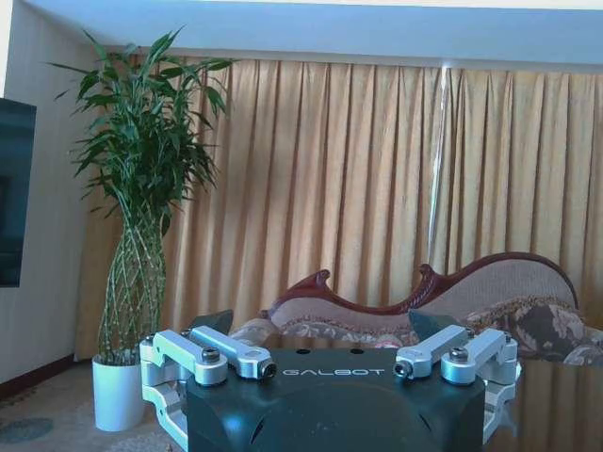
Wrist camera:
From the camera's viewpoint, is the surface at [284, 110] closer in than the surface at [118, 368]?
no
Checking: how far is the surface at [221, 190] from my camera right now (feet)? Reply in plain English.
I'd estimate 8.9 ft.
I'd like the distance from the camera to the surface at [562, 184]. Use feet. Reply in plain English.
Roughly 8.3 ft.
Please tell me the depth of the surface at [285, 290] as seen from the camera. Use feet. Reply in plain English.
Roughly 8.6 ft.
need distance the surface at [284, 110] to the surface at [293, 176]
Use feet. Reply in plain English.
I get 1.6 ft.
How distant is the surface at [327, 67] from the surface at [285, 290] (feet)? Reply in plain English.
Looks like 5.4 ft.
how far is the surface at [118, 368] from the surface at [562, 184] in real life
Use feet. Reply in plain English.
It comes to 9.8 ft.
